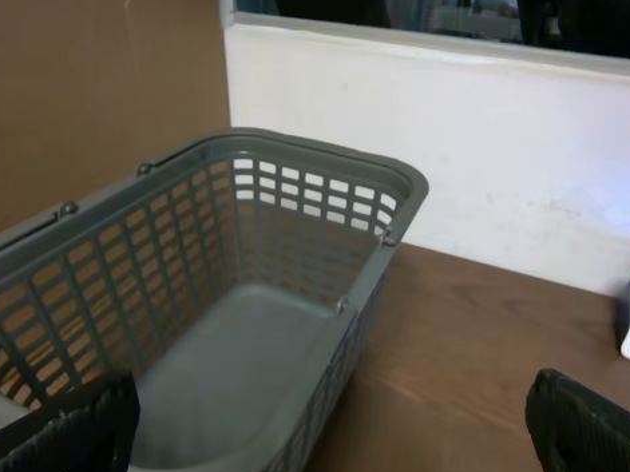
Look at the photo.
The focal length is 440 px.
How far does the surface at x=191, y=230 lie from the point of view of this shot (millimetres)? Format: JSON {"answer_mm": 573}
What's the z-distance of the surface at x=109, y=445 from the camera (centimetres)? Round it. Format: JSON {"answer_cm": 9}
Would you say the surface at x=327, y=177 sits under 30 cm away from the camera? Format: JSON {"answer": false}
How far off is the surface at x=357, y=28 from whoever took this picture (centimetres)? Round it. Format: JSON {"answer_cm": 74}
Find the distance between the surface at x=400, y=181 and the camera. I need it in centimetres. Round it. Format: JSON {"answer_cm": 49}
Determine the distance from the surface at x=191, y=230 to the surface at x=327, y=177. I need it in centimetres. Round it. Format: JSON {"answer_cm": 19}
